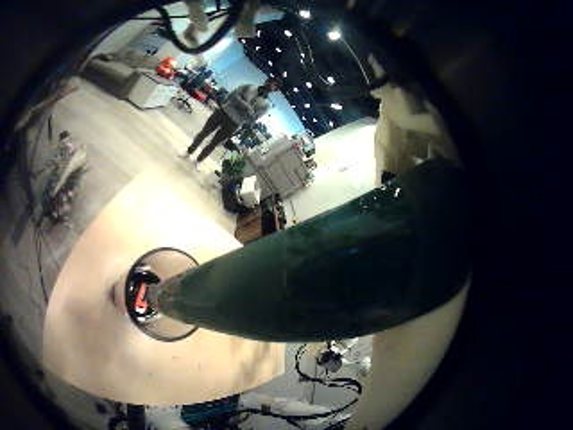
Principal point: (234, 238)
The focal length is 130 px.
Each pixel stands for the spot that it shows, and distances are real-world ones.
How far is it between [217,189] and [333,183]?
1.942 meters

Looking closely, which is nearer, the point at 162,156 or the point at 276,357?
the point at 276,357

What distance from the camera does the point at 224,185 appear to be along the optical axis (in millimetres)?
2267

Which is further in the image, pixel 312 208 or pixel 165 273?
pixel 312 208

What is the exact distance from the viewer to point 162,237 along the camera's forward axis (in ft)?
1.346

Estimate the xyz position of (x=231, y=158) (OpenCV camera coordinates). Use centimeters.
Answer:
(-2.4, -108.3, 164.7)

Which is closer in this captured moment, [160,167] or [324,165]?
[160,167]

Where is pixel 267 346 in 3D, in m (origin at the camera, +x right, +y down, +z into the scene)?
(0.193, 0.616, 0.617)

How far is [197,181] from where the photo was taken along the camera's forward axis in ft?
6.077

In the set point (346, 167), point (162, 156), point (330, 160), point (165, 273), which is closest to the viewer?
point (165, 273)

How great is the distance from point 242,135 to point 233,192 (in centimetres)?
279.6

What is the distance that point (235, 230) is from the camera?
7.133 feet

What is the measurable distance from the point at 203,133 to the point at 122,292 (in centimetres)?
207.8

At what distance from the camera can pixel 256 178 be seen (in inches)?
83.57

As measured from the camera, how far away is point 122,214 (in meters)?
0.324

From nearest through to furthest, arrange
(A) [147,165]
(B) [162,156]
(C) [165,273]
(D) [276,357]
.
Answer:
(C) [165,273], (D) [276,357], (A) [147,165], (B) [162,156]

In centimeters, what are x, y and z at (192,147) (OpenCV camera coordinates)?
(-61.7, -136.4, 172.3)

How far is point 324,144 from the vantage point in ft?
7.649

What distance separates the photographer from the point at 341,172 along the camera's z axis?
5.619ft

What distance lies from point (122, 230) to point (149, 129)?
6.746ft

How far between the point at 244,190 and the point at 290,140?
115.2cm

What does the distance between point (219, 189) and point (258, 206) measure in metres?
0.756

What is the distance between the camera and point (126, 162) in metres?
1.025
